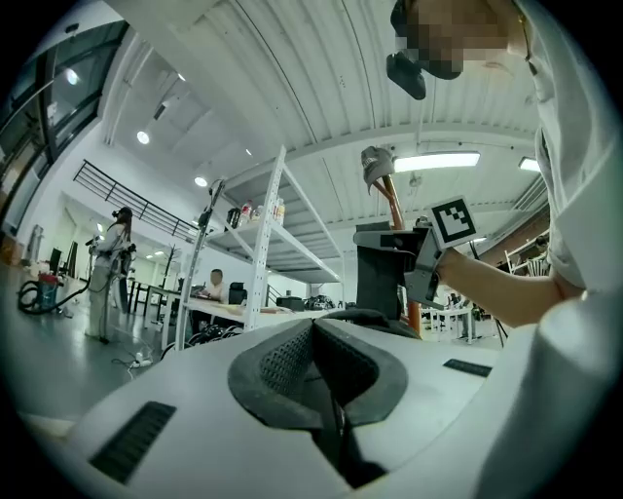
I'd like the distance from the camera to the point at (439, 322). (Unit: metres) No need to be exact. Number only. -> 2.8
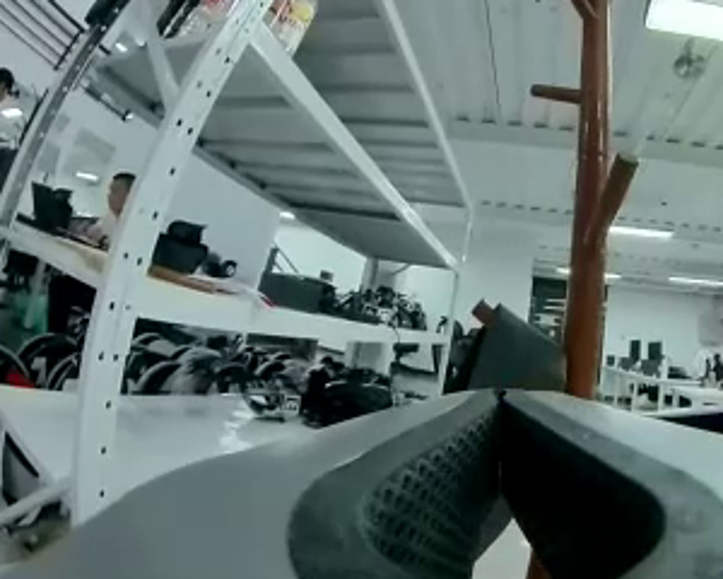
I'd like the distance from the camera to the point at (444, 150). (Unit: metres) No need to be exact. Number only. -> 1.6
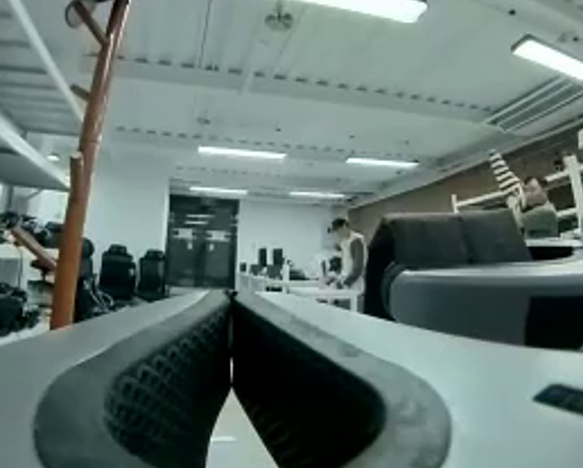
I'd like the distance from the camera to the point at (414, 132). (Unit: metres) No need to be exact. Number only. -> 4.7
